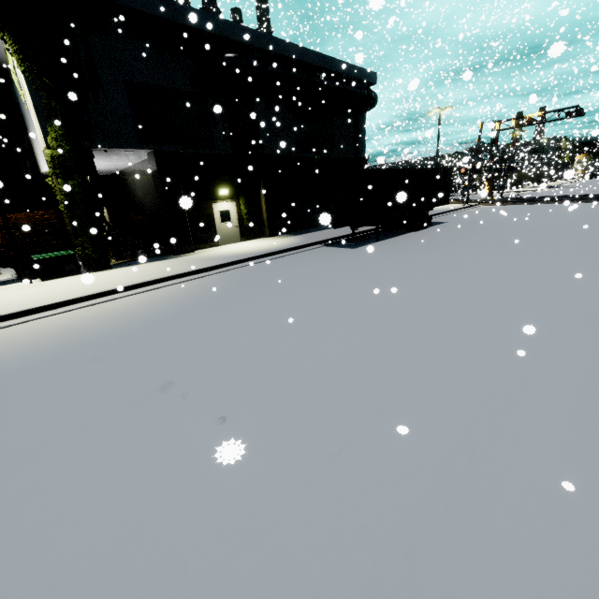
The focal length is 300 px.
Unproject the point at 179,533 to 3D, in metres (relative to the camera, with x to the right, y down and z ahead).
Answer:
(-1.03, 2.00, 2.57)

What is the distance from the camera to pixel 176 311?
805 cm

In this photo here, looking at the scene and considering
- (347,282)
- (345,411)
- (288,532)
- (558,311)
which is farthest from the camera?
(347,282)

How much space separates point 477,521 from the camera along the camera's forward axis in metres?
2.46

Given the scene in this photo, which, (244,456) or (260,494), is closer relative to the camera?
(260,494)

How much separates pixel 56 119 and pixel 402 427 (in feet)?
50.8

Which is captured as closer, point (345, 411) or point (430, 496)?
point (430, 496)

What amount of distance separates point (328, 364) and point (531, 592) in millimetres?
3205

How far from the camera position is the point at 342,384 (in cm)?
437

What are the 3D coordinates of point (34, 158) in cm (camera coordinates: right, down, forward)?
(-1610, -855, 1817)

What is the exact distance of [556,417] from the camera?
3.43m

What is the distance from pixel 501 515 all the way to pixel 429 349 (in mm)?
2814

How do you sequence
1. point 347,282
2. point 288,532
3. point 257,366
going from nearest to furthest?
point 288,532 < point 257,366 < point 347,282

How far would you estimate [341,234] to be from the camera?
1766 centimetres

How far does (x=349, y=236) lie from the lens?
17969mm

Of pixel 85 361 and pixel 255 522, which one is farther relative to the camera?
pixel 85 361

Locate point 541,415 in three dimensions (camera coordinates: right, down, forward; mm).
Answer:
(2819, 1347, 3490)

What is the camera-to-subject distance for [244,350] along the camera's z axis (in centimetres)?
561

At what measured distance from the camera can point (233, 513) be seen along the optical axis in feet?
8.87

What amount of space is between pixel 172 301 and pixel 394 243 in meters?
10.9

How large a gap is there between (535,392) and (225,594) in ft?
13.3

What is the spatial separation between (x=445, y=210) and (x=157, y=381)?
29242 mm

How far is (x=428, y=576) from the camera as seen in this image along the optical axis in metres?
2.14
